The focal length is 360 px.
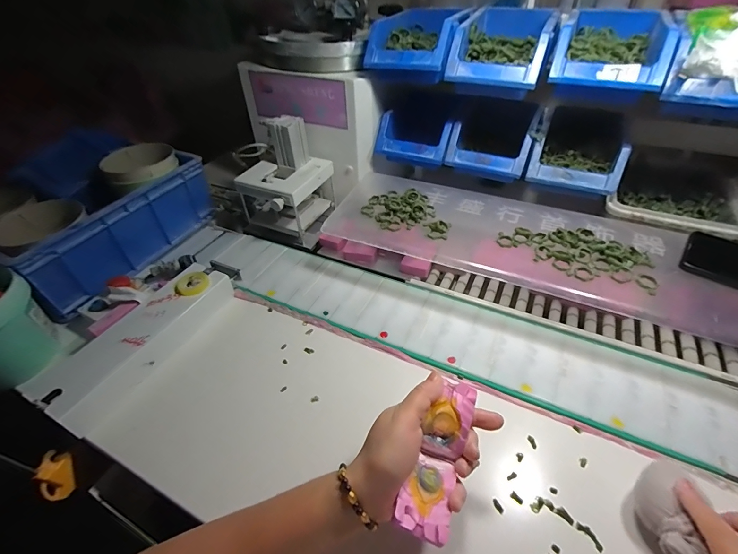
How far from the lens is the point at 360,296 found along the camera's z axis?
1.800ft

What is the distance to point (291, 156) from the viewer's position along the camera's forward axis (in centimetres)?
63.6

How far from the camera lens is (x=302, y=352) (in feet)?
1.598

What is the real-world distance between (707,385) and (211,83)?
149.4 cm

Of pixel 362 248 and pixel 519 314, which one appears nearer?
pixel 519 314

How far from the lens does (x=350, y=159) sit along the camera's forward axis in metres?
0.668

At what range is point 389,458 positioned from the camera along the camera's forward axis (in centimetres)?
28.2

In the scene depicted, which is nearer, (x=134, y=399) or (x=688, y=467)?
(x=688, y=467)

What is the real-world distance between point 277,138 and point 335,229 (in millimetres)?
221

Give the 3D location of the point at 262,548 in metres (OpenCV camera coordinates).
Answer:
(-0.080, 0.203, 0.269)

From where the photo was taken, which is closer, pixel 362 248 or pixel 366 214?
pixel 366 214

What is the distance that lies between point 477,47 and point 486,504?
588mm

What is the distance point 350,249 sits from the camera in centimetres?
63.0

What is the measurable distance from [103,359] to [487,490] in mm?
458

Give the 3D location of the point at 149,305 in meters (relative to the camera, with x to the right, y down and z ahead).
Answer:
(-0.303, 0.039, 0.495)

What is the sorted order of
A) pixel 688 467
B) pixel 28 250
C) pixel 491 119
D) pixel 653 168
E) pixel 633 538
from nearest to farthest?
pixel 633 538
pixel 688 467
pixel 28 250
pixel 653 168
pixel 491 119

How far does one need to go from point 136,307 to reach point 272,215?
0.890 feet

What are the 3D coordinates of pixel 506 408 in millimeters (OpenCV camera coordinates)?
(161, 154, 422)

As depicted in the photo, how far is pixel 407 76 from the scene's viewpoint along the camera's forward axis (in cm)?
53.8

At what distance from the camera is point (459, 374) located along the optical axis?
0.454 meters

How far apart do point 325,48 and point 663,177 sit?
0.578 metres

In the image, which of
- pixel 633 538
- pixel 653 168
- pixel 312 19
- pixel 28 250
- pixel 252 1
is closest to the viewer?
pixel 633 538

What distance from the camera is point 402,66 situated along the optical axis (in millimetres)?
519
